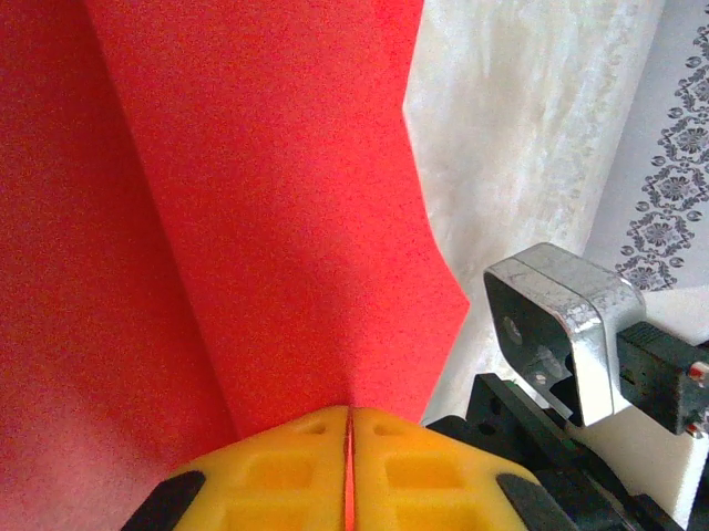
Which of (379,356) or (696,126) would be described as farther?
(696,126)

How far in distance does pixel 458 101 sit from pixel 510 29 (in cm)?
4.2

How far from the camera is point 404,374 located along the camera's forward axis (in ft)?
0.368

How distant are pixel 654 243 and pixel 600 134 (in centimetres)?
25.9

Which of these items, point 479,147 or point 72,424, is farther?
point 479,147

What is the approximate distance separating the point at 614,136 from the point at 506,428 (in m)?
0.422

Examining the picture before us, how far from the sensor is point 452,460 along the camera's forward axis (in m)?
0.069

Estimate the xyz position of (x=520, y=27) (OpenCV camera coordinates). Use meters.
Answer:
(0.062, -0.087, 0.155)

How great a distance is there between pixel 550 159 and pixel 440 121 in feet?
0.512

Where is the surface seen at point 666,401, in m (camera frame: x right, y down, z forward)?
(0.081, 0.033, 0.109)

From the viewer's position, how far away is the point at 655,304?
0.346 ft

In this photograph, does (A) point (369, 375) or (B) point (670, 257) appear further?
(B) point (670, 257)

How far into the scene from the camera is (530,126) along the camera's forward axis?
0.199 m

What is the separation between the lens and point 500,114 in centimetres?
16.4

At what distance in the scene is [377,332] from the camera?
9.8cm

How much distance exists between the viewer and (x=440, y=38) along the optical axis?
0.113 metres

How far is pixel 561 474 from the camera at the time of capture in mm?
132
